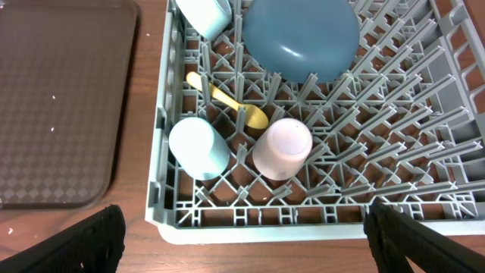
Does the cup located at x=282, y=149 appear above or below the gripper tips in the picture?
Above
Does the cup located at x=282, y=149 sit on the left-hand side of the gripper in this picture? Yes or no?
No
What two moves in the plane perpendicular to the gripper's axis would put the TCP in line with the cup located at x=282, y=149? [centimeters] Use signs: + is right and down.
[4.9, 6.5]
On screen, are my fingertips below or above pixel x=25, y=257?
Above
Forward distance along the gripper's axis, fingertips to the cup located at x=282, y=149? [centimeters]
18.8
